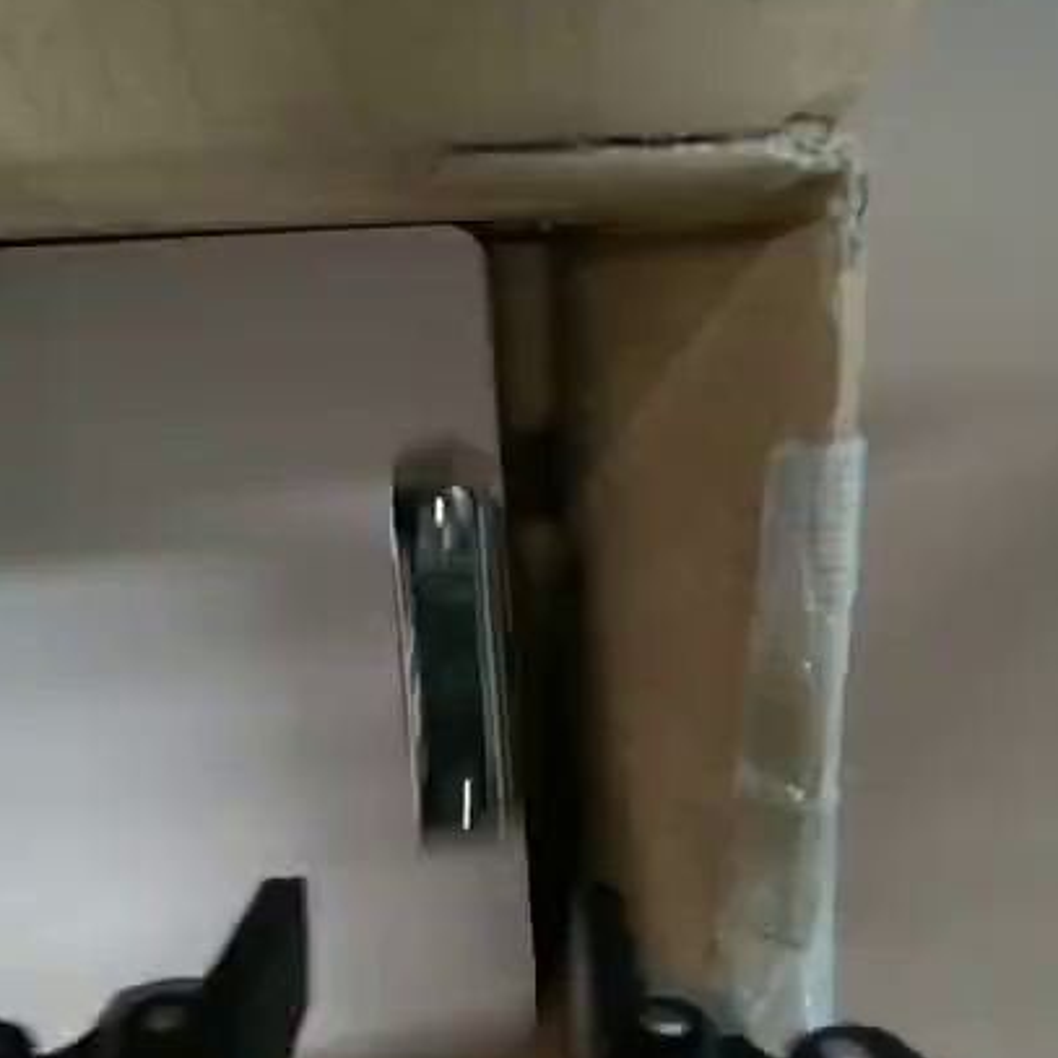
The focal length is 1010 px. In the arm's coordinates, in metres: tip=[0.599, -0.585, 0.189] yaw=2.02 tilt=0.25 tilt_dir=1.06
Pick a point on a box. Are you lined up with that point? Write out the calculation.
Box: pixel (640, 149)
Going straight down, the gripper lands at: (407, 639)
Gap right in the image ≈ 0.029 m
Gap up in the image ≈ 0.111 m
Image right, in the arm's axes = (cos(yaw), sin(yaw)) = (cos(2.02), sin(2.02)) = (-0.434, 0.901)
Image up, in the arm's axes = (-sin(yaw), cos(yaw)) = (-0.901, -0.434)
Move = gap right × image right + gap up × image up = 0.029 × (-0.434, 0.901) + 0.111 × (-0.901, -0.434) = (-0.113, -0.022) m
Goal = tip + move = (0.599, -0.585) + (-0.113, -0.022) = (0.486, -0.607) m
Length of the move = √((-0.113)² + (-0.022)²) = 0.115 m
Lined up (within 0.02 m)? 0.115 ≥ 0.02, so no
